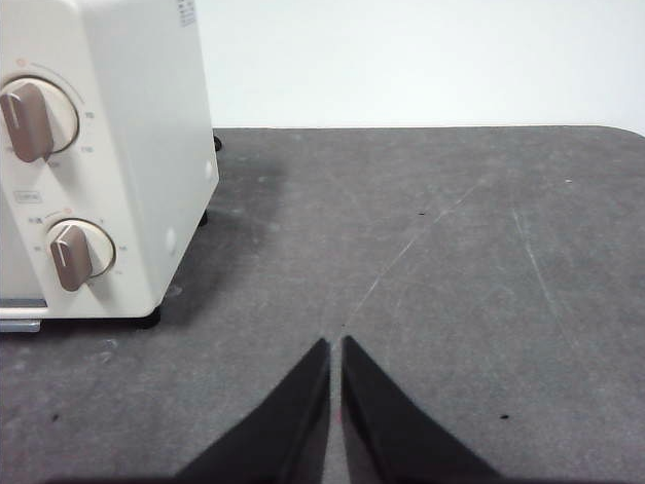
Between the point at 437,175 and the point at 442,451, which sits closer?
the point at 442,451

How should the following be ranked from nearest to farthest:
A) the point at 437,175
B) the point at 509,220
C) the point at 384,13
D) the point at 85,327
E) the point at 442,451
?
1. the point at 442,451
2. the point at 85,327
3. the point at 509,220
4. the point at 437,175
5. the point at 384,13

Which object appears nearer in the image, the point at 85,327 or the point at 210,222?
the point at 85,327

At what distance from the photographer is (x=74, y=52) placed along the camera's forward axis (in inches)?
8.24

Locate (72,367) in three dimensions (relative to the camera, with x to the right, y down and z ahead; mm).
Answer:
(-154, 78, 292)

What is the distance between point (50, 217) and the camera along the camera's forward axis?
0.252 m

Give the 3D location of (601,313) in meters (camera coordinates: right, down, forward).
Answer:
(0.200, 0.052, 0.330)

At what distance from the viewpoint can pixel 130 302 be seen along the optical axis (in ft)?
0.930

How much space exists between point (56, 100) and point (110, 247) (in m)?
0.081

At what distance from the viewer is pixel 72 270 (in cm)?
24.9

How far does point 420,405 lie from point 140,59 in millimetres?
251

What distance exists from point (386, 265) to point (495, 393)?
0.466ft

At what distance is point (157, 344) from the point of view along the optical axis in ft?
1.011

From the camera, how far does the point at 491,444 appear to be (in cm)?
24.3

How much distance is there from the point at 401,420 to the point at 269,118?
0.663m

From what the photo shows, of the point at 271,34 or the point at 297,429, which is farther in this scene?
the point at 271,34

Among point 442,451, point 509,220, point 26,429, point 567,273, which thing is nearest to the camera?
point 442,451

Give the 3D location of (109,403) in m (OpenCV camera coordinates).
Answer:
(-0.121, 0.092, 0.268)

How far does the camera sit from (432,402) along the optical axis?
0.872 feet

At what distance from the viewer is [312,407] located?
0.086 meters

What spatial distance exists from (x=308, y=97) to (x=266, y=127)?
3.11 inches

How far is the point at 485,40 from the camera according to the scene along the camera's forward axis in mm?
631

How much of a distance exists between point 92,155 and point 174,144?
0.297 feet
